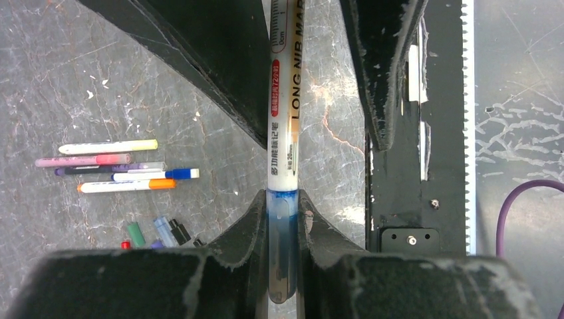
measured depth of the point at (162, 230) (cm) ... 35.5
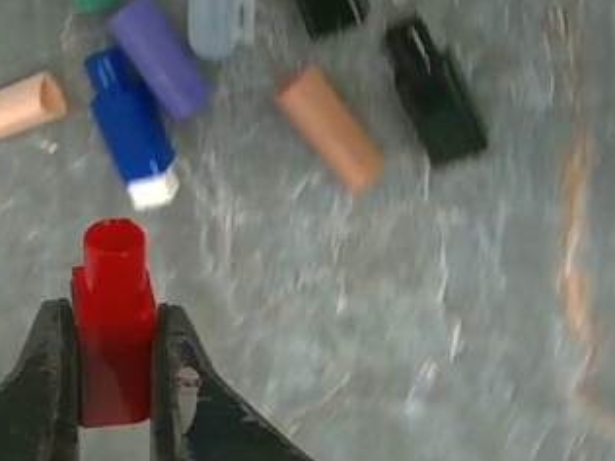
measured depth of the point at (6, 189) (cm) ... 23.4
